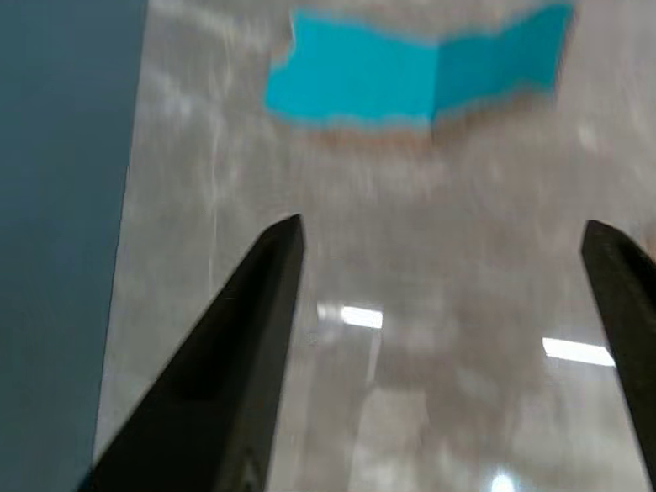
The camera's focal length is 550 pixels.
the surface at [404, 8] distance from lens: 0.220 m
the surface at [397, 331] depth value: 0.208 m
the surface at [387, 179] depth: 0.214 m
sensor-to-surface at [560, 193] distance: 0.201 m
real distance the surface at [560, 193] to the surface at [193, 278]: 0.147 m
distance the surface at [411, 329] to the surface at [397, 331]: 0.006 m
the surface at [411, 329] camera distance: 0.206 m
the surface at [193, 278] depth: 0.225 m
